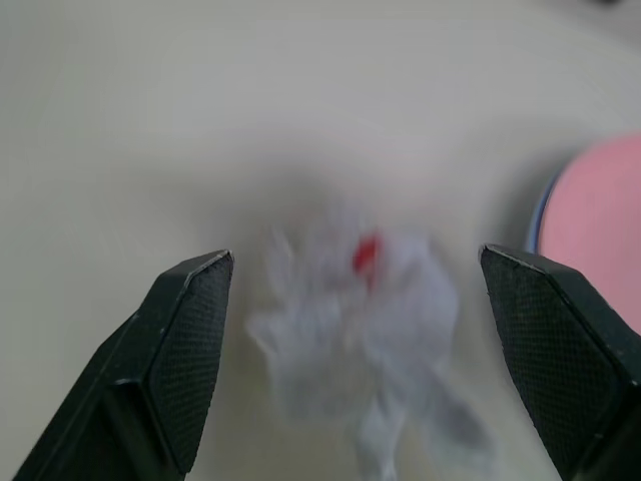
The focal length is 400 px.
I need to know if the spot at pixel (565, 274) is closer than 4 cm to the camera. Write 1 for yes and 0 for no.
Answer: 0
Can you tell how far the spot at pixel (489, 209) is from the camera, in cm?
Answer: 17.4 cm
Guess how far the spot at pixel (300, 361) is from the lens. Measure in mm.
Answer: 111 mm
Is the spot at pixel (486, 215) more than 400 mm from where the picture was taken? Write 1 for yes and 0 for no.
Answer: 0
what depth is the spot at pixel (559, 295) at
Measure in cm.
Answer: 6.9 cm
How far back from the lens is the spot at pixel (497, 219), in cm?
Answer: 17.1 cm
